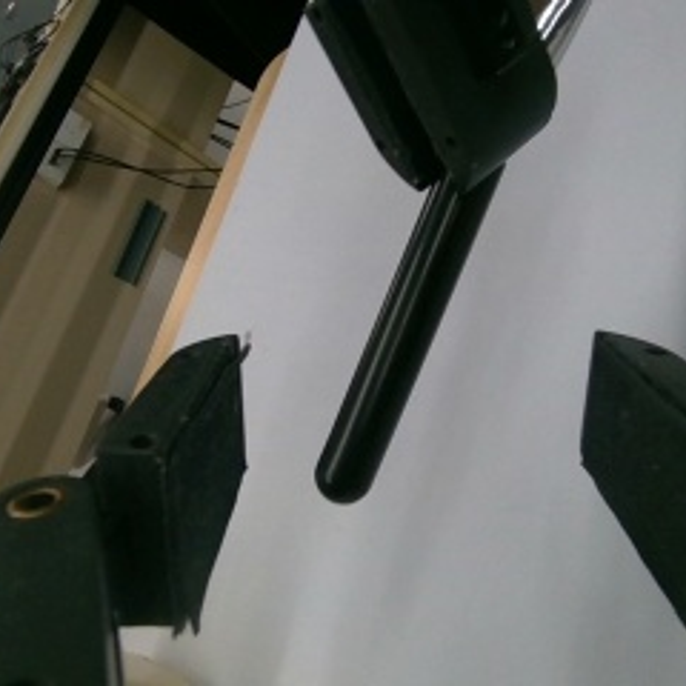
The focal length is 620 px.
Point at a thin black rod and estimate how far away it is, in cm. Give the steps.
Position in the image: (390, 358)
Endpoints: (377, 317), (430, 339)
Size in pixels = √((430 − 377)² + (339 − 317)²) = 57 px
True size ≈ 1.1 cm
Depth = focal length × true size ÷ size in pixels = 620 × 1.1 ÷ 57 = 12.0 cm
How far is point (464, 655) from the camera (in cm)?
17.7
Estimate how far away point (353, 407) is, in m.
0.125
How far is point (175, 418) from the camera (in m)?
0.078
